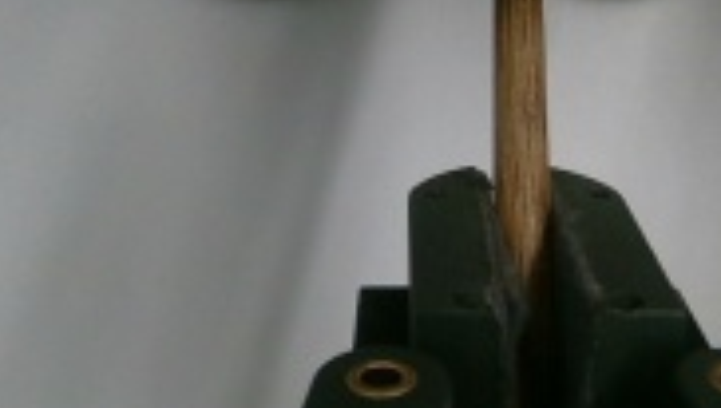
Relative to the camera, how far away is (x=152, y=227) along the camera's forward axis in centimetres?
22.4

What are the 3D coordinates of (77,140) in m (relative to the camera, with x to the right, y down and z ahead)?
(-0.074, -0.017, 0.233)

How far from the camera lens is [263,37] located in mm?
245

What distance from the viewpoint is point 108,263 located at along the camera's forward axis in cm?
22.0

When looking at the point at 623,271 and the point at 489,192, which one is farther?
the point at 489,192

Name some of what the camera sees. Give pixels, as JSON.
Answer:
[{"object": "stick", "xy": [516, 65]}]

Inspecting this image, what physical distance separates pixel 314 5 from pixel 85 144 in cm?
7.4

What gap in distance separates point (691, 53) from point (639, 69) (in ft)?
0.056

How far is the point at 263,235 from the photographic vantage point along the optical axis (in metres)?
0.223

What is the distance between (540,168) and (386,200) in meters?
0.127

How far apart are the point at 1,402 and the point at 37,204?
0.050 metres

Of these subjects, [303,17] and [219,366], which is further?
[303,17]

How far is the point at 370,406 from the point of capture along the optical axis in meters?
0.068

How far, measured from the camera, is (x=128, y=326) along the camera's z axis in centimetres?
21.5

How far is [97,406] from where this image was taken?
0.207m

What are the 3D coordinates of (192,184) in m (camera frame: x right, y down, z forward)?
(-0.043, -0.005, 0.228)

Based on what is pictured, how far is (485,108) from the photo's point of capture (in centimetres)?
23.7
